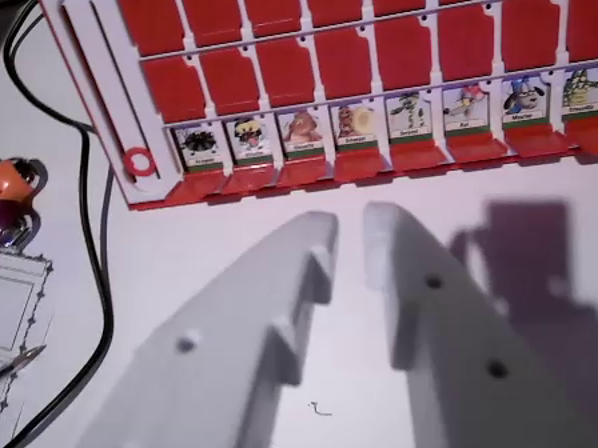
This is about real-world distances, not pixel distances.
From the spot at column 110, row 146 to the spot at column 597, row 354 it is 28.5 cm.
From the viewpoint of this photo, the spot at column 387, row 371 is 25.8 cm away.
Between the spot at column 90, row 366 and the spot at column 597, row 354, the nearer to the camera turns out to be the spot at column 597, row 354.
